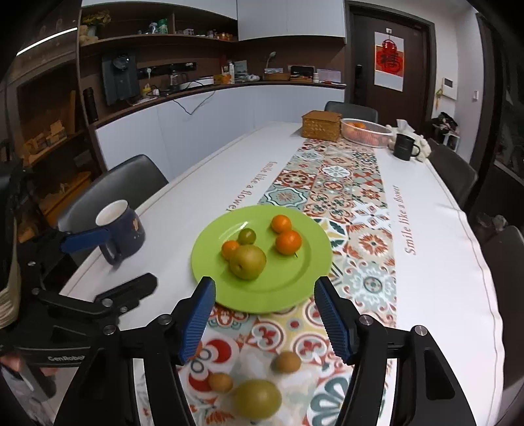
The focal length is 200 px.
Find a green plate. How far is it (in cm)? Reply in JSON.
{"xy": [286, 281], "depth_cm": 27.8}
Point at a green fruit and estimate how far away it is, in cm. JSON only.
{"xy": [257, 398], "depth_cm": 13.6}
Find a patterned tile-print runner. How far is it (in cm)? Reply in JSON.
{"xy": [330, 181], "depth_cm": 50.4}
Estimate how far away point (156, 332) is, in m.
0.065
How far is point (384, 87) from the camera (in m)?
1.490
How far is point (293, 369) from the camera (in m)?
0.175
